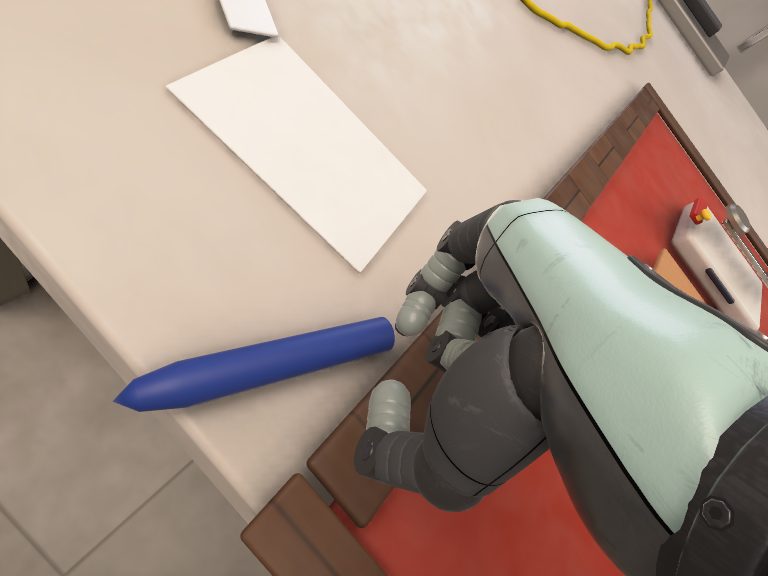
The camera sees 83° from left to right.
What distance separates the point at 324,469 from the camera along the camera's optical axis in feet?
0.771

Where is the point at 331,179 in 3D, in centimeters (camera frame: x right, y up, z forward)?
(-4.0, 8.3, 33.3)

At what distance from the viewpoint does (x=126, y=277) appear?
235 millimetres

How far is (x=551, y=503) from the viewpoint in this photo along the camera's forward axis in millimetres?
324

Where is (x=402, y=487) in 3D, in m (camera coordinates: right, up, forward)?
(0.006, -0.062, 0.135)

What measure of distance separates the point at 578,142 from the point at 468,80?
0.202m

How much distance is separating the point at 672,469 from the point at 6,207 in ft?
0.939

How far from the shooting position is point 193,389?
8.40 inches

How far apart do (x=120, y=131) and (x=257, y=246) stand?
0.342ft

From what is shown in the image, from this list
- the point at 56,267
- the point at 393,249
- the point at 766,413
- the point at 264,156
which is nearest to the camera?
the point at 766,413

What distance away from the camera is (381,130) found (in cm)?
38.9

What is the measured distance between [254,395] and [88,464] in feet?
2.475

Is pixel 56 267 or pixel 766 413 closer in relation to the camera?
pixel 766 413

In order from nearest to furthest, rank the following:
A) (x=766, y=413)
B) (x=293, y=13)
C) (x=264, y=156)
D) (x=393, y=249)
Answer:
(x=766, y=413)
(x=264, y=156)
(x=393, y=249)
(x=293, y=13)

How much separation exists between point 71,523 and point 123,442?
143 mm

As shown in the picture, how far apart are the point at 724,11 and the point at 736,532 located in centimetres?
246.1

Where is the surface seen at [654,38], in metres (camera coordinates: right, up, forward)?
(0.640, 0.591, 1.025)

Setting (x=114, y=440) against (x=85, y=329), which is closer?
(x=85, y=329)

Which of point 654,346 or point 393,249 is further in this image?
point 393,249

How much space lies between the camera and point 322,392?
271 millimetres

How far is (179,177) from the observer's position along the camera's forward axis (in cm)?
27.1

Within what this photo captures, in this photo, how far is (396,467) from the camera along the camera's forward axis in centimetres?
13.4

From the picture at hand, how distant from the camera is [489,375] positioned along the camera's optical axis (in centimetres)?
9.7
